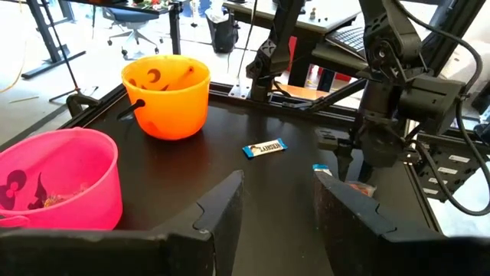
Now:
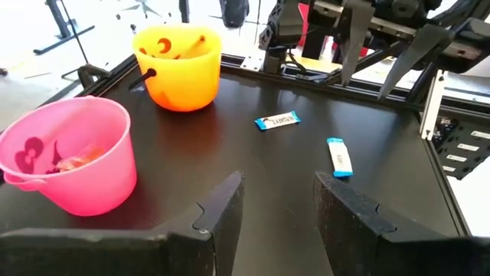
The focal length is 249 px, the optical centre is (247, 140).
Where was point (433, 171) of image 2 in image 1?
[416, 195]
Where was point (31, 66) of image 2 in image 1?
[17, 90]
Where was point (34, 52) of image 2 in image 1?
[22, 76]
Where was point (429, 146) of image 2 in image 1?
[409, 169]
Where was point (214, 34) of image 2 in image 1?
[203, 65]
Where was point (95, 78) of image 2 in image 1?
[83, 106]
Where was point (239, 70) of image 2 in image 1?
[227, 98]
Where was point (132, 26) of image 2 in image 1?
[124, 51]
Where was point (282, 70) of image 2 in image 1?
[269, 98]
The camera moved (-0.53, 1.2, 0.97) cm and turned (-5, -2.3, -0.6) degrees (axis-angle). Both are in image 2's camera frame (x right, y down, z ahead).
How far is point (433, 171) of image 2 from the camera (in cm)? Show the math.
Same point in image 1: (416, 195)
Lens distortion: small
With the camera's turn undone = (416, 195) rotated by (5, 2.3, 0.6) degrees = (428, 176)
Shift in x = 428 - 433 = -5 px, too small to triangulate
Depth ≈ 46.6 cm
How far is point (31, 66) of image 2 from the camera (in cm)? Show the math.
Same point in image 1: (17, 90)
Lens distortion: small
With the camera's turn undone = (17, 90) rotated by (5, 2.3, 0.6) degrees = (31, 67)
Shift in y = 67 - 66 = 1 px, too small to triangulate
Depth ≈ 215.6 cm
